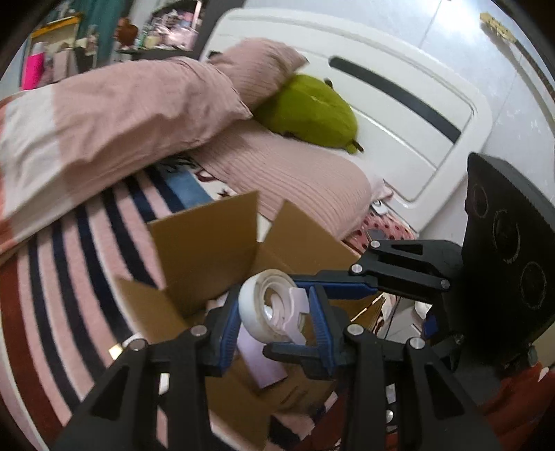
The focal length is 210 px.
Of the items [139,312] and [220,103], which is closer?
[139,312]

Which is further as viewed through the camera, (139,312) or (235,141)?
(235,141)

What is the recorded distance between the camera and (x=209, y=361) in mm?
67

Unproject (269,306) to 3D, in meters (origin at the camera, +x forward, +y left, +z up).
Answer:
(0.122, 0.004, -0.043)

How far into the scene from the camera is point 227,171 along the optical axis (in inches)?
19.05

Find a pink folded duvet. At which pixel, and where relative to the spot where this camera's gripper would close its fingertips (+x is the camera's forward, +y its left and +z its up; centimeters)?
(114, 115), offset (14.8, 31.8, 27.1)

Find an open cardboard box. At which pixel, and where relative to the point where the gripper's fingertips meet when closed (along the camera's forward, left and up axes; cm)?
(207,250), offset (8.3, 7.1, 1.8)

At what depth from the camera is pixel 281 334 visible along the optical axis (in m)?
0.102

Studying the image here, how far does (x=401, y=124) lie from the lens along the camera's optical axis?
1.767 ft

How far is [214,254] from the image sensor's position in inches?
8.84

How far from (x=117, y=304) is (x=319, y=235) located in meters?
0.299

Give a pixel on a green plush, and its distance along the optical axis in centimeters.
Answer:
(312, 111), 53.4 centimeters

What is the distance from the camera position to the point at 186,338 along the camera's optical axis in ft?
0.238

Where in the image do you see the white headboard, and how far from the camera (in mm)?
[398,115], 532 mm

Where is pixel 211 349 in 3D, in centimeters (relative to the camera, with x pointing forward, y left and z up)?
(7.2, 2.5, -4.5)

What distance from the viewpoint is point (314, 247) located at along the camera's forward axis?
230mm

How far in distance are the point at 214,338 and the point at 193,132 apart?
1.531 ft

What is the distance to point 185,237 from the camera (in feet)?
0.606

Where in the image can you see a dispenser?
(267, 305)

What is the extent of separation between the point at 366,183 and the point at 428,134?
0.304m

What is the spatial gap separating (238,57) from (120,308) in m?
0.596

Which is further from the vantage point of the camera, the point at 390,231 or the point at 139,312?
the point at 390,231
